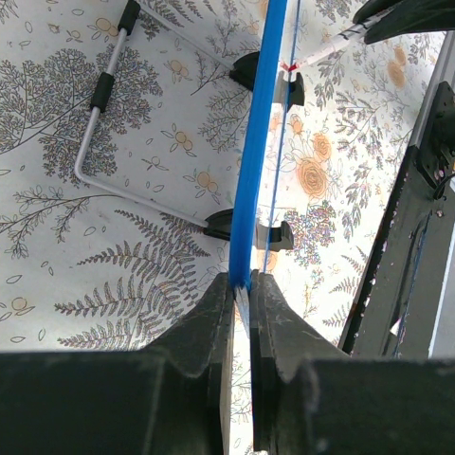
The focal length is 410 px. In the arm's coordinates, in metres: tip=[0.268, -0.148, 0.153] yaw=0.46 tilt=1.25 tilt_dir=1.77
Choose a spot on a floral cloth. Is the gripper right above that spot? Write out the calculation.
Floral cloth: at (9, 261)
Going straight down, the gripper lands at: (113, 312)
Offset right in the image: about -0.063 m
Offset up in the image: about 0.024 m
Image right, in the arm's axes = (cos(yaw), sin(yaw)) = (cos(0.46), sin(0.46)) = (0.896, 0.444)
Image up, in the arm's axes = (-sin(yaw), cos(yaw)) = (-0.444, 0.896)
Move = offset right * image right + offset up * image up = -0.063 * (0.896, 0.444) + 0.024 * (-0.444, 0.896) = (-0.067, -0.006) m
Target = tip + move = (0.268, -0.148) + (-0.067, -0.006) = (0.201, -0.154) m
Distance to move = sqrt((-0.067)^2 + (-0.006)^2) = 0.067 m
Lined up (within 0.02 m)? 0.067 >= 0.02, so no
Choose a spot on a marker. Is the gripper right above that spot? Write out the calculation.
Marker: at (353, 35)
Going straight down, the gripper lands at: (113, 312)
Offset right in the image: about 0.109 m
Offset up in the image: about 0.189 m
Image right, in the arm's axes = (cos(yaw), sin(yaw)) = (cos(0.46), sin(0.46)) = (0.896, 0.444)
Image up, in the arm's axes = (-sin(yaw), cos(yaw)) = (-0.444, 0.896)
Move = offset right * image right + offset up * image up = 0.109 * (0.896, 0.444) + 0.189 * (-0.444, 0.896) = (0.014, 0.218) m
Target = tip + move = (0.268, -0.148) + (0.014, 0.218) = (0.282, 0.070) m
Distance to move = sqrt(0.014^2 + 0.218^2) = 0.218 m
Lined up (within 0.02 m)? 0.218 >= 0.02, so no
